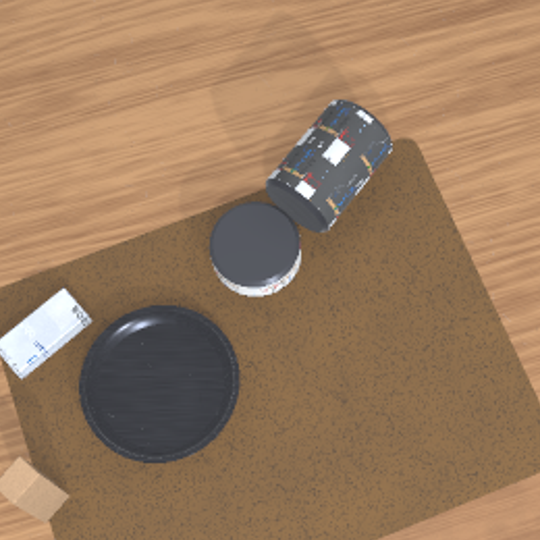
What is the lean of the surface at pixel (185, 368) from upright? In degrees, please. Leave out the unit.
90

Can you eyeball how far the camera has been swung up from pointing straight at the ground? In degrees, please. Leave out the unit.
20

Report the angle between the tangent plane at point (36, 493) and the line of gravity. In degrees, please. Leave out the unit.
1

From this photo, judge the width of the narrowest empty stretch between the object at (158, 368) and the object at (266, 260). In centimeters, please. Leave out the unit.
3.7

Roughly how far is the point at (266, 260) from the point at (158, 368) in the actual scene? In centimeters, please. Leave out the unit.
14.0

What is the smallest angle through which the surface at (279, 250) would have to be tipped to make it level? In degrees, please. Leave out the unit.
0

